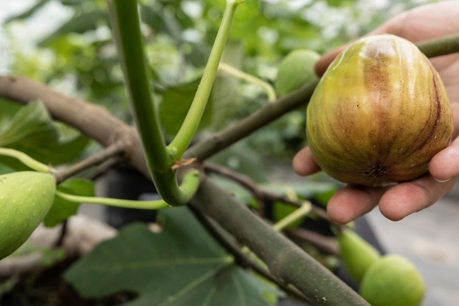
[request] depth check: point column 125, row 2 beyond the ripe fig at pixel column 379, row 113?
[reply] no
[request] Estimate the distance that separates point column 375, row 76 and the ripe fig at pixel column 379, row 113. A rough figure will do. Tell me briefly.
[reply] Somewhere around 2 centimetres.
[request] Say how far point column 374, row 58 is from point column 125, row 2. A rough figure will do. Tell me briefly.
[reply] approx 16 centimetres
[request] Where along the depth axis is point column 374, row 58, counting from the camera? A rough figure will do. Tell me briefly.
[reply] Estimated at 30 centimetres.
[request] Are the camera and point column 386, row 150 more than 40 centimetres apart?
[reply] no
